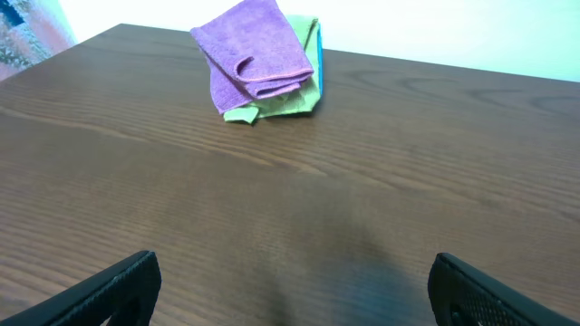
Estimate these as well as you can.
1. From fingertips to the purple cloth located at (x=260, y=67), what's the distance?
11.1 inches.
